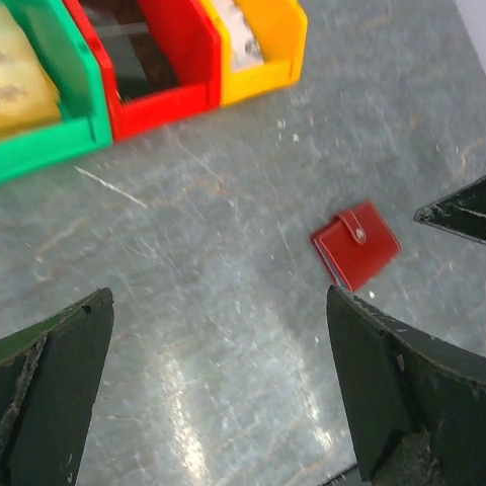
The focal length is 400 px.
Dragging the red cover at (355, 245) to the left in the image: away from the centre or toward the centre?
toward the centre
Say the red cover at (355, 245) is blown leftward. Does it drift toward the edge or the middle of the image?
the middle
